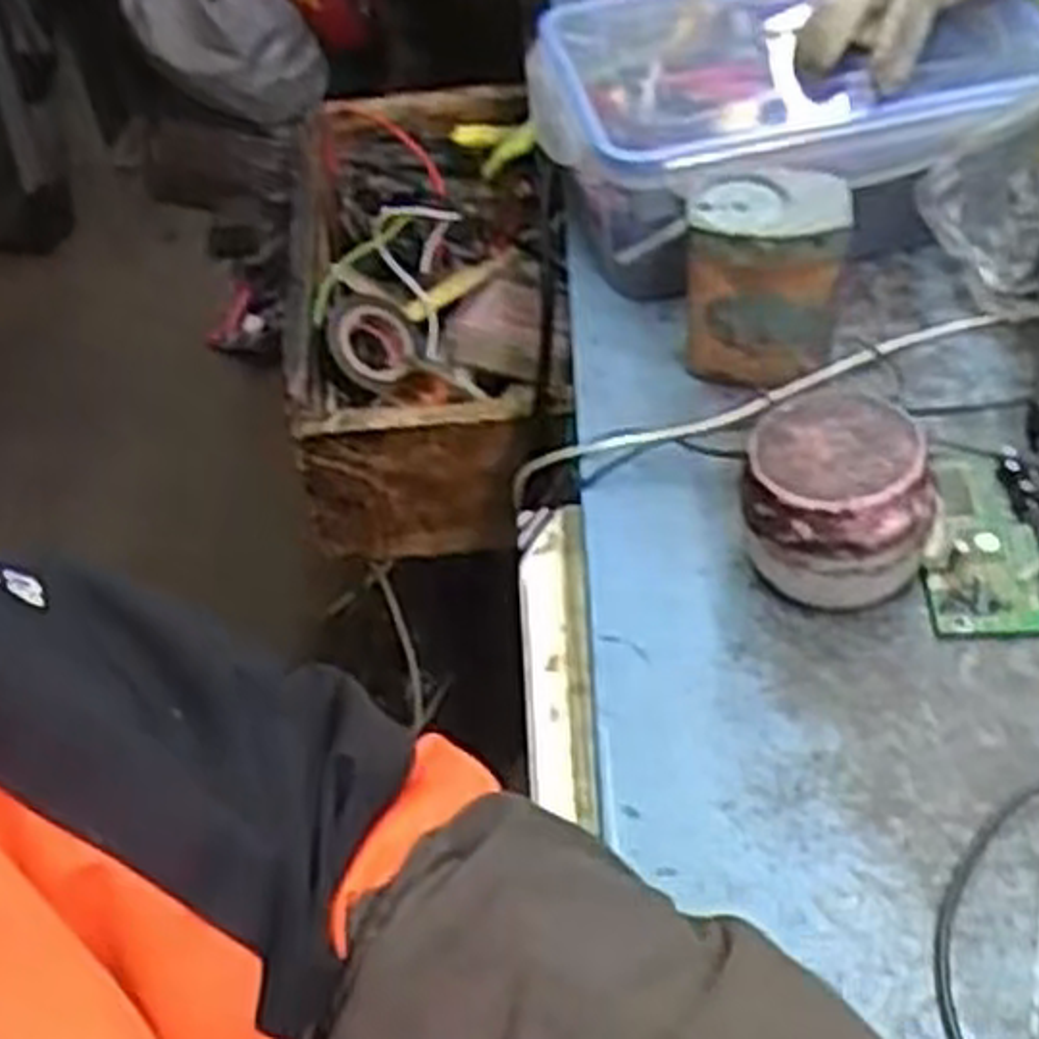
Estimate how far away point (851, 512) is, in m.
0.459
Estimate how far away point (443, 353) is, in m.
0.764
